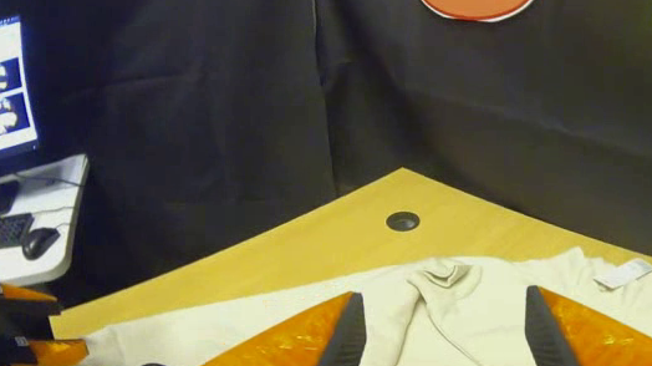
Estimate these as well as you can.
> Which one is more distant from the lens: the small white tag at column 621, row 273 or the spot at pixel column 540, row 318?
the small white tag at column 621, row 273
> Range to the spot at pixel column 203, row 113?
roughly 35.7 inches
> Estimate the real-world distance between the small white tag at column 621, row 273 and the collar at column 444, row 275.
roughly 9.5 inches
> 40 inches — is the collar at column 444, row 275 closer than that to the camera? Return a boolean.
true
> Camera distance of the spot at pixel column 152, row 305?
roughly 23.7 inches
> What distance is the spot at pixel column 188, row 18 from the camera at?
roughly 31.2 inches
